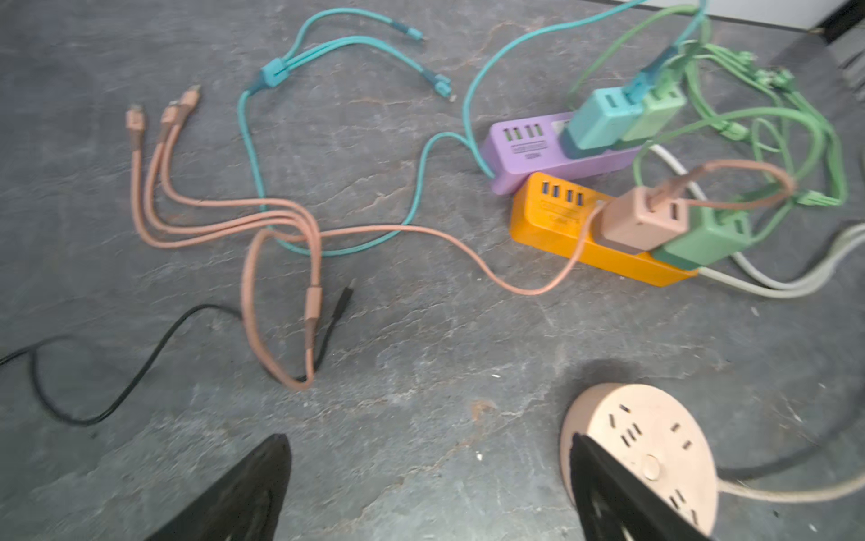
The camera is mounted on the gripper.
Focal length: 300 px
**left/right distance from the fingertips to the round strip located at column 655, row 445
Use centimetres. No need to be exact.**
16cm to the right.

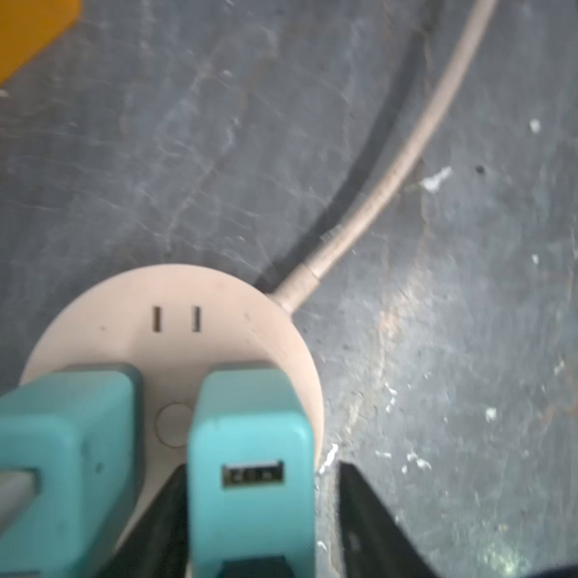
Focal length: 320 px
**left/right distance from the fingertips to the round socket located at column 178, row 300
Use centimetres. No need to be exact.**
3cm to the left.

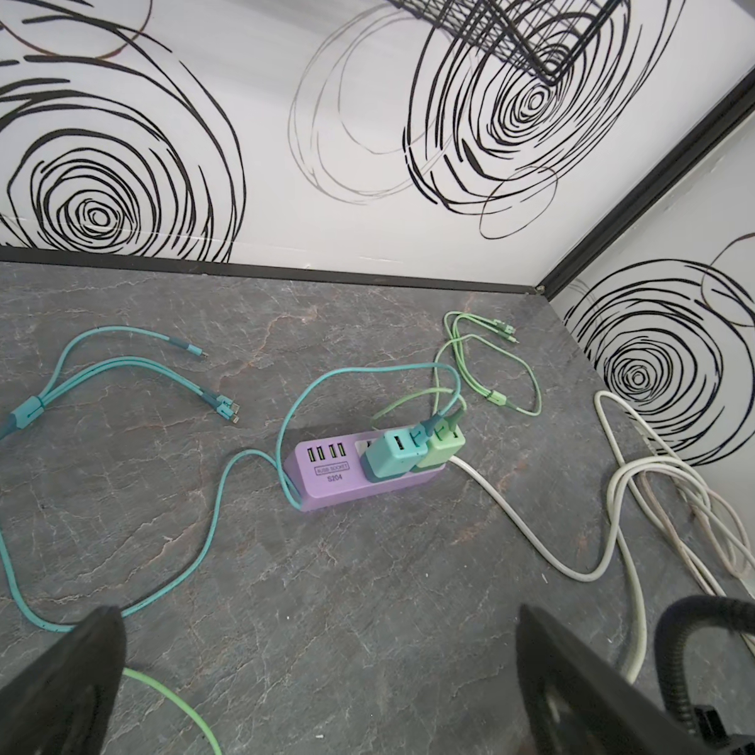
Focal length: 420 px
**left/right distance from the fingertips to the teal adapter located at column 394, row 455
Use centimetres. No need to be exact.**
6cm to the right.

